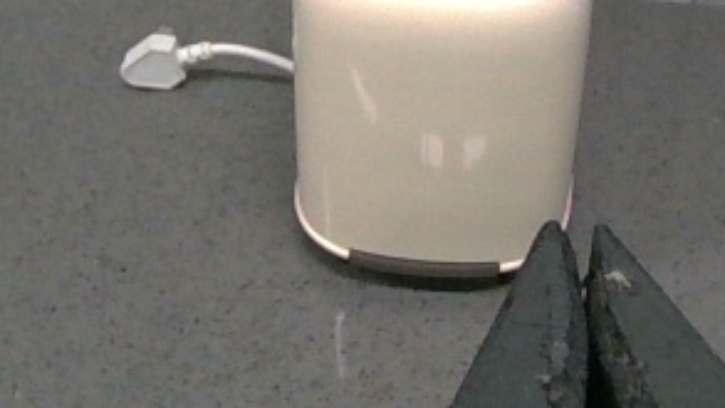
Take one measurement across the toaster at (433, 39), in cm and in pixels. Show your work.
Real size: about 12.3 cm
Edges: (293, 39), (587, 39)
Size in pixels = 587 - 293 = 294 px
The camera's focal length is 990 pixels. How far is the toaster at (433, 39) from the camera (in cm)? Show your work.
Depth = focal length * real size / size in pixels = 990 * 12.3 / 294 = 41.4 cm
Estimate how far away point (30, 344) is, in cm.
42.8
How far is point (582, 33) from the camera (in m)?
0.417
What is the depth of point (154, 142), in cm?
55.1
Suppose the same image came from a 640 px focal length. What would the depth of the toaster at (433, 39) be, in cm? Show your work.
Depth = focal length * real size / size in pixels = 640 * 12.3 / 294 = 26.8 cm
